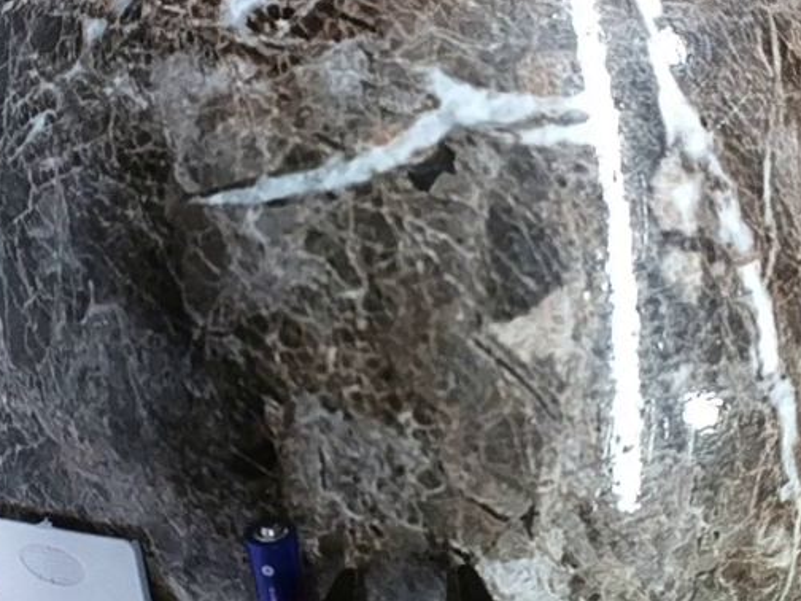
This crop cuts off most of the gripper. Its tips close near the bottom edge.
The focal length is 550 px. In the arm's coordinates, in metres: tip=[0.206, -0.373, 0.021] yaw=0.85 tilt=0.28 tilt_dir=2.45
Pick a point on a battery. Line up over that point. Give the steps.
Battery: pixel (272, 542)
Going straight down, the gripper lands at: (408, 567)
Error right in the picture ~ -0.025 m
Error up in the picture ~ 0.009 m
Picture right, in the arm's axes = (cos(yaw), sin(yaw)) = (cos(0.85), sin(0.85)) = (0.660, 0.751)
Picture up, in the arm's axes = (-sin(yaw), cos(yaw)) = (-0.751, 0.660)
Move = error right * picture right + error up * picture up = -0.025 * (0.660, 0.751) + 0.009 * (-0.751, 0.660) = (-0.023, -0.013) m
New position = tip + move = (0.206, -0.373) + (-0.023, -0.013) = (0.183, -0.386) m
Distance to move = sqrt((-0.023)**2 + (-0.013)**2) = 0.026 m
Lined up to begin with (within 0.02 m)? 0.026 >= 0.02, so no
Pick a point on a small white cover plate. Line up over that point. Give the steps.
Small white cover plate: pixel (70, 587)
Going straight down, the gripper lands at: (408, 567)
Error right in the picture ~ -0.077 m
Error up in the picture ~ -0.012 m
Picture right, in the arm's axes = (cos(yaw), sin(yaw)) = (cos(0.85), sin(0.85)) = (0.660, 0.751)
Picture up, in the arm's axes = (-sin(yaw), cos(yaw)) = (-0.751, 0.660)
Move = error right * picture right + error up * picture up = -0.077 * (0.660, 0.751) + (-0.012) * (-0.751, 0.660) = (-0.042, -0.066) m
New position = tip + move = (0.206, -0.373) + (-0.042, -0.066) = (0.164, -0.439) m
Distance to move = sqrt((-0.042)**2 + (-0.066)**2) = 0.078 m
Lined up to begin with (within 0.02 m)? 0.078 >= 0.02, so no
